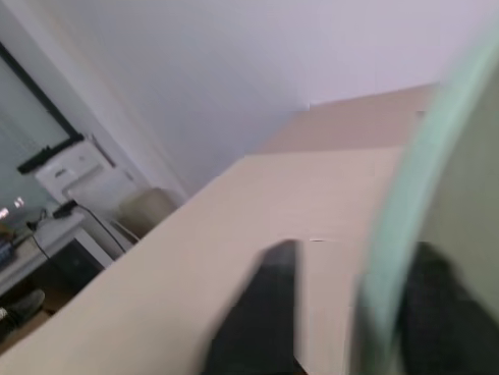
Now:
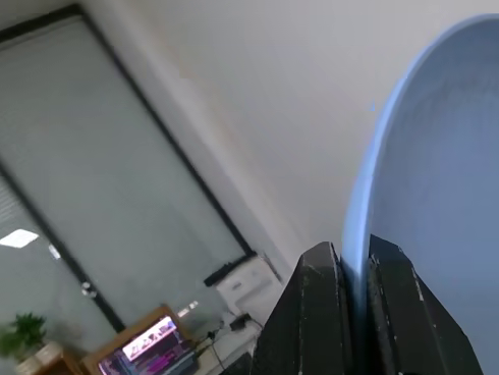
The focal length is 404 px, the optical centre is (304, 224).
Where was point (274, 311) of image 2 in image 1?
on the gripper
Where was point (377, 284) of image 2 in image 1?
on the gripper
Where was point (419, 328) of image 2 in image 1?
on the gripper
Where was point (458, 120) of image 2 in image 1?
out of view
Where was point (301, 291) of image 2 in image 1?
on the gripper
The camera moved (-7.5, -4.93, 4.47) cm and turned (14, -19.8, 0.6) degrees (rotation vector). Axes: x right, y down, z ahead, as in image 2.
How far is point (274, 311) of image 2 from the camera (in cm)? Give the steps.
Same point in image 1: it moves with the camera, so can't triangulate
Depth by eye ≈ 7.0 cm
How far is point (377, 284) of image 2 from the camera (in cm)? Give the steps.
Same point in image 1: it moves with the camera, so can't triangulate
Depth by eye ≈ 7.3 cm
